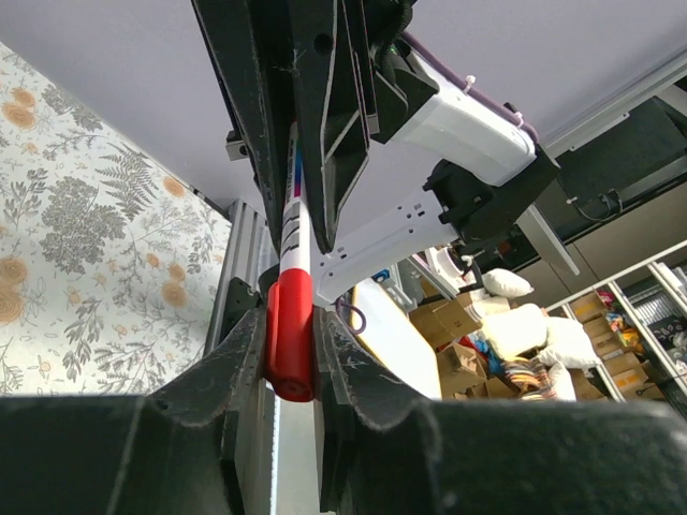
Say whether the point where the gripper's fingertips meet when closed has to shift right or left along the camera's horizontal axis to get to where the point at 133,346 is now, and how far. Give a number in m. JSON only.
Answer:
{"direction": "left", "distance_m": 0.227}

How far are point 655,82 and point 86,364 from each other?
2.985ft

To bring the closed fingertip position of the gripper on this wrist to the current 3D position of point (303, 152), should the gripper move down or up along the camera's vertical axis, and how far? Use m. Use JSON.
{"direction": "up", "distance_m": 0.060}

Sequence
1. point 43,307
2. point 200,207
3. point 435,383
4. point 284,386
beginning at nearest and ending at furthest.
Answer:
point 284,386 < point 43,307 < point 200,207 < point 435,383

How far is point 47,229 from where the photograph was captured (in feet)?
1.64

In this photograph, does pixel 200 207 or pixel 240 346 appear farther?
pixel 200 207

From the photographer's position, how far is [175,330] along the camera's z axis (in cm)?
57.6

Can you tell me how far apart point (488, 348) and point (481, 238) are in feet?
11.00

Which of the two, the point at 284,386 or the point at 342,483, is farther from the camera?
the point at 284,386

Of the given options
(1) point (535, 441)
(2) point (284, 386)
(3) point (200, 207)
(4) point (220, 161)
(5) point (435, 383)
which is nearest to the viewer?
(1) point (535, 441)

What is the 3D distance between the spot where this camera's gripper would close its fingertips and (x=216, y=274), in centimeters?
58.6

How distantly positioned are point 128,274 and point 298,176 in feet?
1.51

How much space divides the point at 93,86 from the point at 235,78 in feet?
2.21

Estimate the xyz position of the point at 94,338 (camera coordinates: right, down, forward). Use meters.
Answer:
(-0.271, 0.088, 0.477)

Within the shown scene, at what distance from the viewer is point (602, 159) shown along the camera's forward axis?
983 mm

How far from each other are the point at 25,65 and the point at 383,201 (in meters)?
0.64

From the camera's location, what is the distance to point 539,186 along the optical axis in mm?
489

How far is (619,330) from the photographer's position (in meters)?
3.86

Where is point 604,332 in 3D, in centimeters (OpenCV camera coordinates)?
(213.2, 61.3, 396.7)

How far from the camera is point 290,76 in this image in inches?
8.26

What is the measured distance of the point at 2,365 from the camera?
1.267 feet

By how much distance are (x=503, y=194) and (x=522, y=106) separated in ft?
1.28

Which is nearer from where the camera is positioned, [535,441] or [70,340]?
[535,441]

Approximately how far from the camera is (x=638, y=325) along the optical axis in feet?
12.39

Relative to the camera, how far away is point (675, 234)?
4107 mm

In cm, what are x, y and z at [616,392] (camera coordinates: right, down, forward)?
(205.1, 101.9, 364.9)

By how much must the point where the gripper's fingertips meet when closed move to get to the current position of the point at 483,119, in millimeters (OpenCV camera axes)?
(135, -138, 259)
